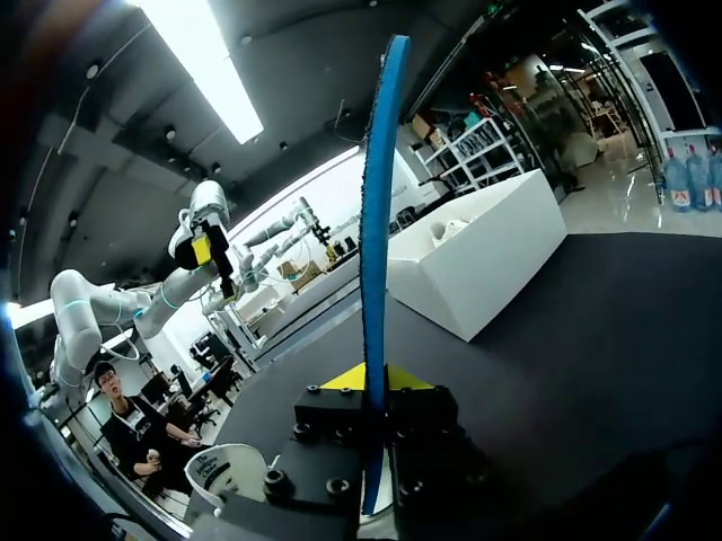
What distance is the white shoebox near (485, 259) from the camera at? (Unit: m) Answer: 0.296m.
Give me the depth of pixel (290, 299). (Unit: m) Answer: 4.298m.
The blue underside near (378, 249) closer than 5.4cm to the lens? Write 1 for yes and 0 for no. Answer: 0
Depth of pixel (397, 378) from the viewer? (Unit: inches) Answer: 3.8in.
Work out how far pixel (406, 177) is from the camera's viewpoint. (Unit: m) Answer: 4.481m.
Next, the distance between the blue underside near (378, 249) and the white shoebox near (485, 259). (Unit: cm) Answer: 26.7cm.
